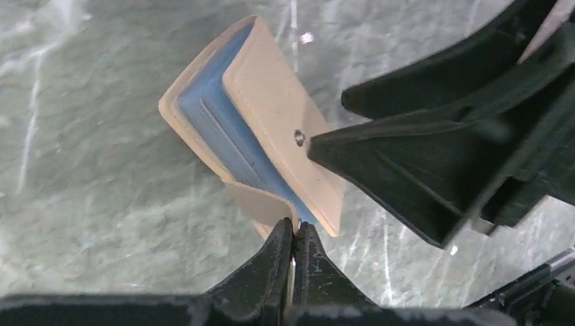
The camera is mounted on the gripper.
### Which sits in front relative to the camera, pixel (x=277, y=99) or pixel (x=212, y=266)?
pixel (x=277, y=99)

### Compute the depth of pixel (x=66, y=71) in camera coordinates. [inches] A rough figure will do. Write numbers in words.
seven inches

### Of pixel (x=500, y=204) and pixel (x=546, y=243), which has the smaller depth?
pixel (x=500, y=204)

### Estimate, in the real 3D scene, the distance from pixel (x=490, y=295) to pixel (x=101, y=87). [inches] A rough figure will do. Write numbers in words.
seventeen inches

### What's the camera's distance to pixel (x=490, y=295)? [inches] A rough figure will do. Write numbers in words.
sixteen inches

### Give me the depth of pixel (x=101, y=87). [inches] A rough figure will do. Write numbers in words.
seven inches

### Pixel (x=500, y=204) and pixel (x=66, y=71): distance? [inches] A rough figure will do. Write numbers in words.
eight inches

